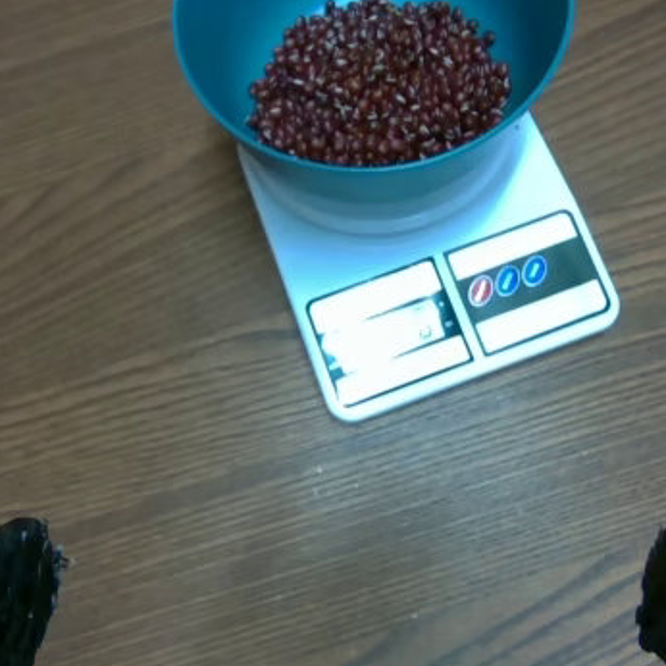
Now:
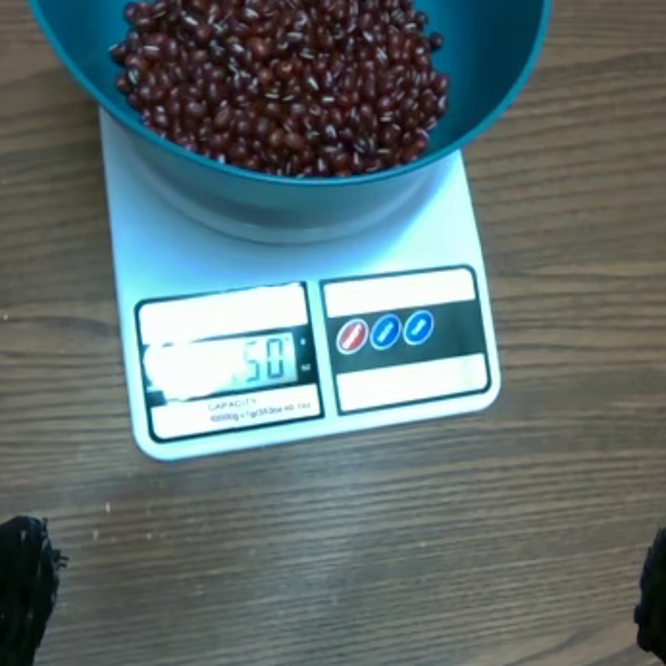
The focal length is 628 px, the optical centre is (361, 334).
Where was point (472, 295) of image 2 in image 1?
[574, 233]
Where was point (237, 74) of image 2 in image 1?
[342, 109]
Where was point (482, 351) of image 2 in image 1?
[595, 277]
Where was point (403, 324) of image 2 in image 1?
[520, 271]
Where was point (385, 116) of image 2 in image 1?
[463, 106]
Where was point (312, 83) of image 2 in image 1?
[400, 99]
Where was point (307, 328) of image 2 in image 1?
[442, 292]
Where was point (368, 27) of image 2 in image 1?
[432, 44]
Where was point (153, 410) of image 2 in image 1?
[337, 383]
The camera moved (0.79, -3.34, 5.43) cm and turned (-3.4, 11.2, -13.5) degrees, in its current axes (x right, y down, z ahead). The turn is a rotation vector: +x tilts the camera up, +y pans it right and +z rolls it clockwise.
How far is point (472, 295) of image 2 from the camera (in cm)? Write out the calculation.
Match in image 1: (574, 233)
Lens distortion: small
Corrected for the turn = (574, 233) rotated by (3.4, -11.2, 13.5) degrees = (467, 237)
Shift in y = 237 - 295 = -58 px
Pixels from centre = 237 - 334 = -97 px
Depth = (focal length × move down - pixels from centre × move ahead) / shift = (628 × (-3.34) - (-97) × 5.43) / (-58) = (-2097.52 - (-526.71)) / (-58) = -1570.81 / (-58) = 27.1 cm
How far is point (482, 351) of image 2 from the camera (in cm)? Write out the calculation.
Match in image 1: (595, 277)
Lens distortion: small
Corrected for the turn = (595, 277) rotated by (3.4, -11.2, 13.5) degrees = (475, 283)
Shift in y = 283 - 351 = -68 px
Pixels from centre = 283 - 334 = -51 px
Depth = (focal length × move down - pixels from centre × move ahead) / shift = (628 × (-3.34) - (-51) × 5.43) / (-68) = (-2097.52 - (-276.93)) / (-68) = -1820.59 / (-68) = 26.8 cm
